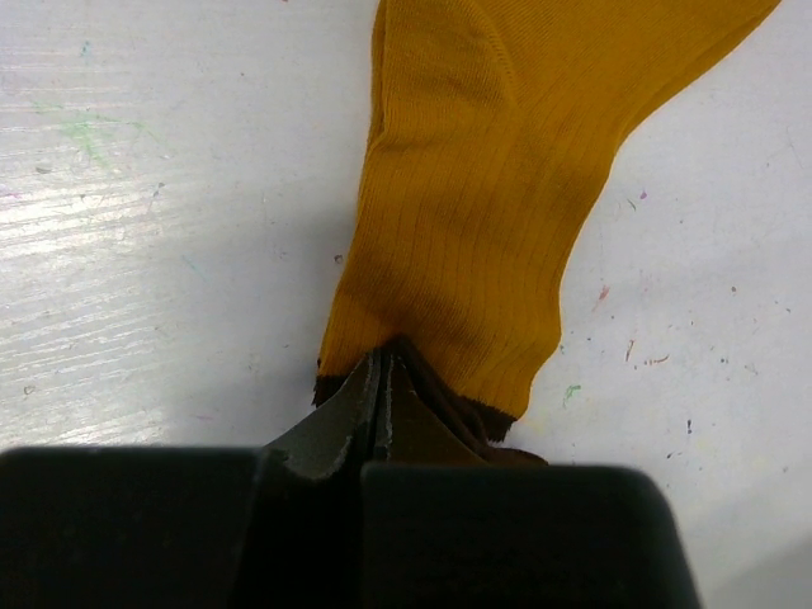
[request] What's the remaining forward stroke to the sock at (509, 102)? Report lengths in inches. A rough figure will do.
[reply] 3 inches.
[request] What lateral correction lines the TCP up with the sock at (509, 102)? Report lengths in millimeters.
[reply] Right 39 millimeters.
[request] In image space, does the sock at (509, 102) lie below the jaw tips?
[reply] No.
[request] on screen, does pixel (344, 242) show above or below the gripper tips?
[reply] Above.
